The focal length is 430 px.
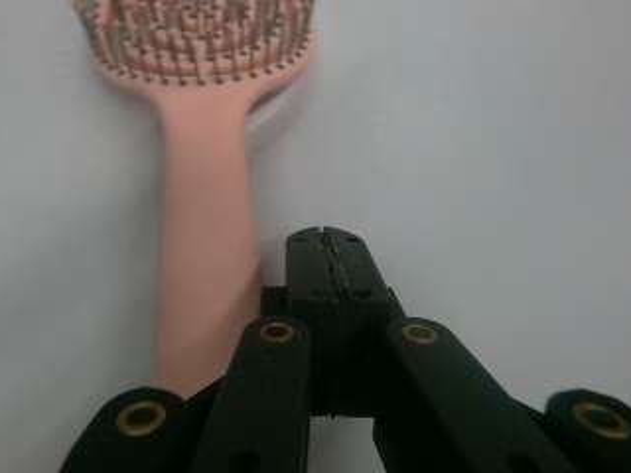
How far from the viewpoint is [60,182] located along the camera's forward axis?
0.12 m

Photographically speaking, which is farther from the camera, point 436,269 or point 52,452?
point 436,269

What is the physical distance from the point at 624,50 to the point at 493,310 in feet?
0.39

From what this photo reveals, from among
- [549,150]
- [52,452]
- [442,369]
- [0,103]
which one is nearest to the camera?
[442,369]

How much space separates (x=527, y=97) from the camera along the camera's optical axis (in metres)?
0.16

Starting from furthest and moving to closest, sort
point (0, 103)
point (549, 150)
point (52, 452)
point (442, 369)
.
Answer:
point (549, 150) > point (0, 103) > point (52, 452) > point (442, 369)

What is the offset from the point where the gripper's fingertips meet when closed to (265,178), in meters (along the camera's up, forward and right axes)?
(0.026, 0.018, -0.017)

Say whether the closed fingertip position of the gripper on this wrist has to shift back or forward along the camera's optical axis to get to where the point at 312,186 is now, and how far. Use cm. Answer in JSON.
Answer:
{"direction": "forward", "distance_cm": 1.9}

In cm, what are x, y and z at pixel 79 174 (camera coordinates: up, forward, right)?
(1.9, 12.4, -7.1)

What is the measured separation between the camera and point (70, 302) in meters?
0.11

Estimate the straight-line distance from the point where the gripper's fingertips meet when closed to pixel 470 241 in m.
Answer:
0.05

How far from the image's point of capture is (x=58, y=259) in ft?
0.38

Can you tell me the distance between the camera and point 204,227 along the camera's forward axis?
3.72 inches

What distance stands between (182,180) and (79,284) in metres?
0.04

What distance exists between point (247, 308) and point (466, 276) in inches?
2.83

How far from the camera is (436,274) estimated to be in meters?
0.13

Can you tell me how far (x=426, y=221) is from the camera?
135 millimetres

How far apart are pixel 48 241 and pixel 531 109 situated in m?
0.16

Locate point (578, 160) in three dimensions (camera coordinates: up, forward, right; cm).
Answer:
(2.6, 15.0, 8.8)

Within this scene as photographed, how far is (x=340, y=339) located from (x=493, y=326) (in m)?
0.07

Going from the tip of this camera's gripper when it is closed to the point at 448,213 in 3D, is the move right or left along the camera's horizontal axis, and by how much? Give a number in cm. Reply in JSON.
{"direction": "right", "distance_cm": 4.0}

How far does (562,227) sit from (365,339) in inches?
3.78

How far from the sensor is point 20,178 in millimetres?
121

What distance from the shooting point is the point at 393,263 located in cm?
12.9

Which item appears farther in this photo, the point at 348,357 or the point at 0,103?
the point at 0,103

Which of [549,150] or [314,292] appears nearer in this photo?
[314,292]

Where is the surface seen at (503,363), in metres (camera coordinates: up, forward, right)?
(-0.036, 0.123, 0.052)
